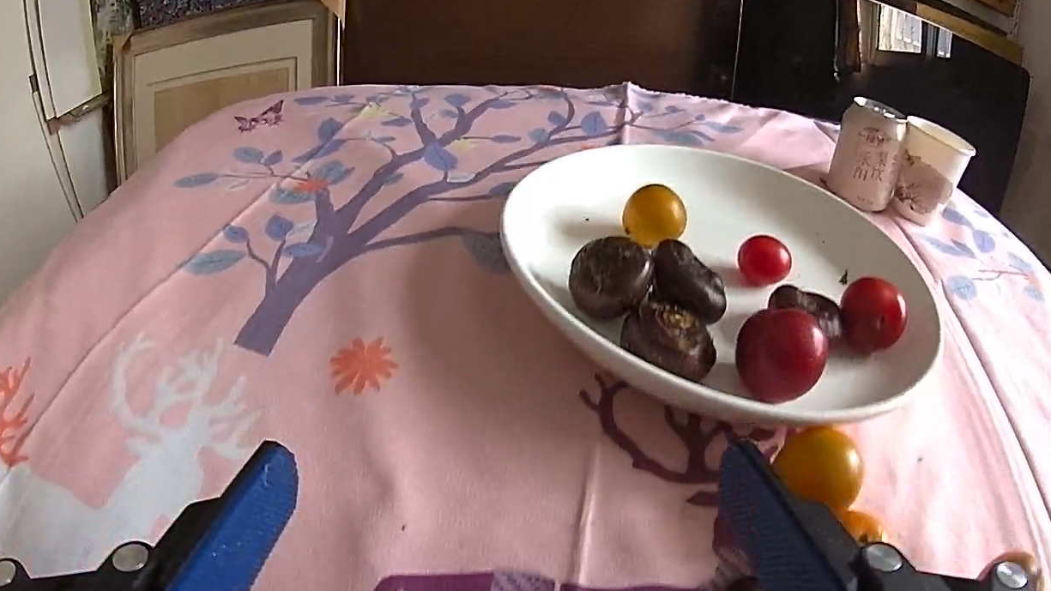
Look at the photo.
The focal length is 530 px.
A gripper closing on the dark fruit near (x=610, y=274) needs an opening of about 4 centimeters.
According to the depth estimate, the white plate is 32 centimeters from the camera.
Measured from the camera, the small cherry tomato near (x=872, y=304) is 21 centimeters away.
